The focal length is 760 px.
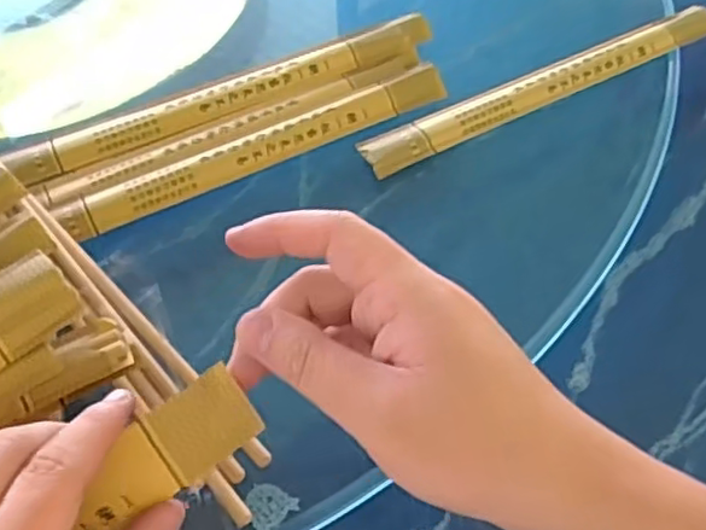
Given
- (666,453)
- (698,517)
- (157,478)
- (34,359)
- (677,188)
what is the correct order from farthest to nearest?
(677,188)
(666,453)
(34,359)
(157,478)
(698,517)

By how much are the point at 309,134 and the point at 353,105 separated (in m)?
0.033

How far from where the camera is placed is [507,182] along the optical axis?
45.8 cm

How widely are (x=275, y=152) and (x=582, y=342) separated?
203 millimetres

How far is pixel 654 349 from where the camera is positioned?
40.4cm

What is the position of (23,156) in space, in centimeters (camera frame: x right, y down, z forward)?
(-18.8, -6.2, 43.1)

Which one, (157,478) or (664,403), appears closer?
(157,478)

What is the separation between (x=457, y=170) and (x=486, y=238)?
0.060 metres

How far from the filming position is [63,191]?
423 mm

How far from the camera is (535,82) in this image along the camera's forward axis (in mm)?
469

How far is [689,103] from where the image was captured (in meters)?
0.517

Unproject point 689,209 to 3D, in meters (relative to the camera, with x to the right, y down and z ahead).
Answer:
(0.205, -0.034, 0.462)

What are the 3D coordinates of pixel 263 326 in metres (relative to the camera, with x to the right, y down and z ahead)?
(-0.032, 0.022, 0.270)

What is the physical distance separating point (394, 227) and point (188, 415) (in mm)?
204

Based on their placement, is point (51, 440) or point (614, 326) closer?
point (51, 440)

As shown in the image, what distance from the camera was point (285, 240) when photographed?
276 millimetres

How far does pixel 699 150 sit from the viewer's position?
1.599 feet

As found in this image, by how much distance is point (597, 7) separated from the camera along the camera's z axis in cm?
54.4

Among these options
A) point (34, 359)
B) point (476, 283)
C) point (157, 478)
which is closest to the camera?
point (157, 478)

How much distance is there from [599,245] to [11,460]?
0.296 meters

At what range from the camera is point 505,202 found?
44.9 cm

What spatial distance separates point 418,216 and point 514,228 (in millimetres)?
58

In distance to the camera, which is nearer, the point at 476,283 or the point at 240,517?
the point at 240,517
